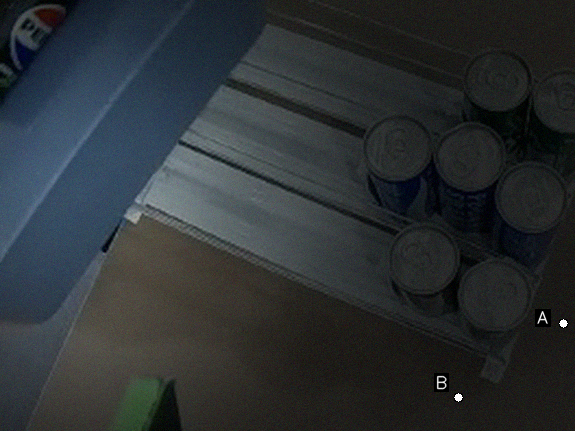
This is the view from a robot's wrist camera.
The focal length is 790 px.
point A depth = 635 mm
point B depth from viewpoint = 639 mm
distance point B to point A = 109 mm
